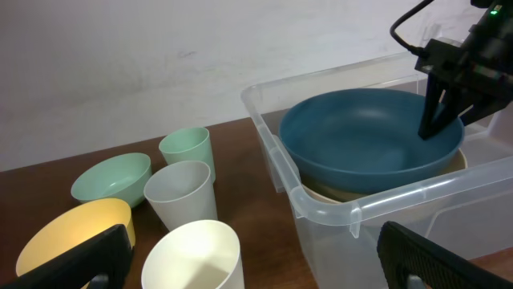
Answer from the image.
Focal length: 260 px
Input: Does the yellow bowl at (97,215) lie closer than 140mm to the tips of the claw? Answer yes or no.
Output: No.
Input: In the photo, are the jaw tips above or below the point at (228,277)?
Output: Above.
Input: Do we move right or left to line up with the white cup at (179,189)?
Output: Left.
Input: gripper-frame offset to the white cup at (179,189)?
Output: 100mm left, 124mm down, 202mm forward.
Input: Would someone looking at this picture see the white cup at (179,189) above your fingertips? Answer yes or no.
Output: Yes.
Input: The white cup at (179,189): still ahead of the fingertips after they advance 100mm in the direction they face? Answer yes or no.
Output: Yes.
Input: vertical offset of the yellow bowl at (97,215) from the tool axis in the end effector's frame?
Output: 160mm down.
